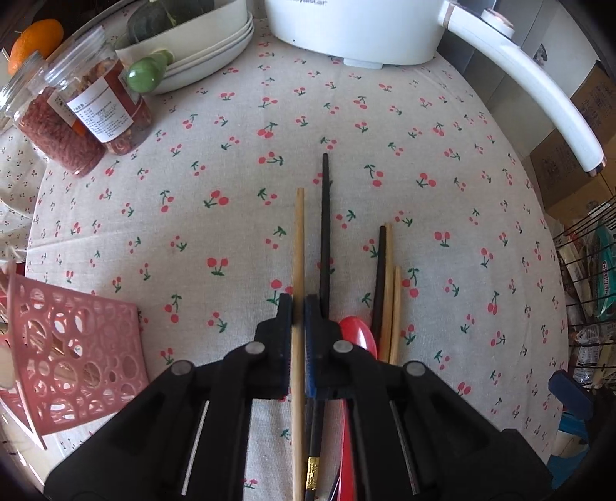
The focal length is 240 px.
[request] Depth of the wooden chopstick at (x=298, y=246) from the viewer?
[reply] around 13.8 cm
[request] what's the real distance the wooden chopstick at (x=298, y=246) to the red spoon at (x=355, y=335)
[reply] around 6.0 cm
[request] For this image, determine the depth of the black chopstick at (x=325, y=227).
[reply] around 14.2 cm
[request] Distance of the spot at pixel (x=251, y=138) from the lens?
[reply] around 16.5 cm
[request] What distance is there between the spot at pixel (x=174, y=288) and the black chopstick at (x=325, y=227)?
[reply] around 10.3 cm
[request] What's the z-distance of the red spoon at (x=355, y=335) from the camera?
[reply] around 11.3 cm
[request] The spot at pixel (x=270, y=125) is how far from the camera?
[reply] around 16.8 cm
